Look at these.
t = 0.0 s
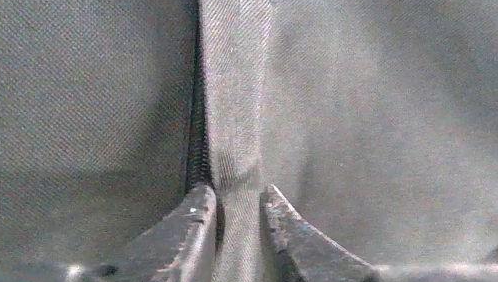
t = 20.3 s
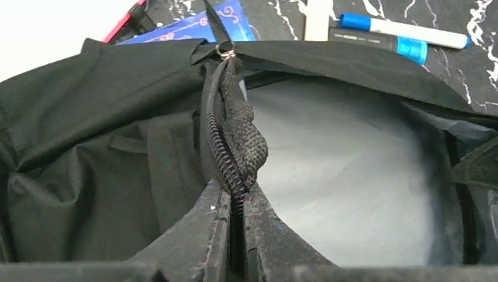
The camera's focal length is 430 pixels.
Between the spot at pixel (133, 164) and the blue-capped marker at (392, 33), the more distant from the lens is the blue-capped marker at (392, 33).
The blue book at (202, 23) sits 39.8 centimeters from the camera.
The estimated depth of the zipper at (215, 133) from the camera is 13.5 centimeters.
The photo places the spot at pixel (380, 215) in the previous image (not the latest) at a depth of 18.4 centimeters.
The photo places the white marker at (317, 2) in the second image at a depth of 45.2 centimeters.
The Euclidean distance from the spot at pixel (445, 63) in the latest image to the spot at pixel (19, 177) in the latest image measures 43.4 centimeters.
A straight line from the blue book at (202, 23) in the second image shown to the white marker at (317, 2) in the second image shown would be 13.2 centimeters long.
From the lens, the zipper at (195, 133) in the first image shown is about 14.3 centimeters away.
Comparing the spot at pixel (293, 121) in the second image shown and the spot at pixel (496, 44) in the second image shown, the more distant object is the spot at pixel (496, 44) in the second image shown.
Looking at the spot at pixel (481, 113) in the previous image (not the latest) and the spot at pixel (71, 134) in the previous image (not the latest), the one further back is the spot at pixel (481, 113) in the previous image (not the latest).
